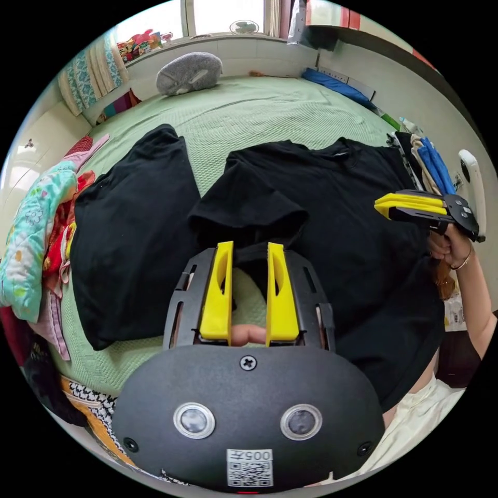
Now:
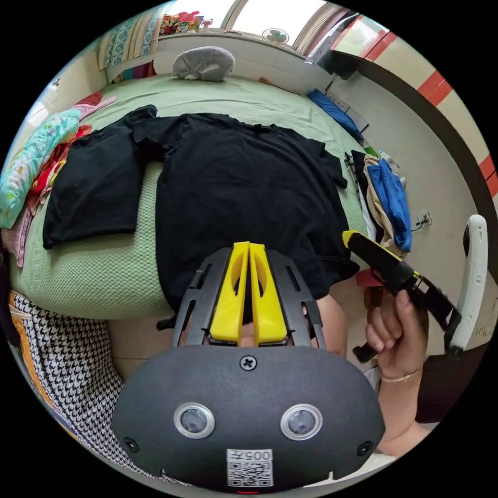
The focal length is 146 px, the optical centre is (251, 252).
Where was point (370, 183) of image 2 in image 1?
[424, 168]
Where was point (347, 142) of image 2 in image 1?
[372, 119]
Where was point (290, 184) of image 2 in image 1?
[372, 191]
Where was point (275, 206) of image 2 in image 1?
[373, 223]
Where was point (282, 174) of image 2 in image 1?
[360, 179]
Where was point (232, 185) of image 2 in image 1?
[329, 210]
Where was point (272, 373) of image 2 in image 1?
on the gripper
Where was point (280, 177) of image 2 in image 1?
[361, 184]
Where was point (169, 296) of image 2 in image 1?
hidden
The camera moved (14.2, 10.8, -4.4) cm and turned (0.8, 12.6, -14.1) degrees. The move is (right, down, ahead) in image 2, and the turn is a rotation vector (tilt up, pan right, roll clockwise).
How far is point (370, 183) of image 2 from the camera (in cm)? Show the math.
In image 1: (424, 168)
Lens distortion: too large to triangulate
Depth ≈ 37.6 cm
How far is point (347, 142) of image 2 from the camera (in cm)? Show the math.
In image 1: (372, 119)
Lens distortion: too large to triangulate
Depth ≈ 68.8 cm
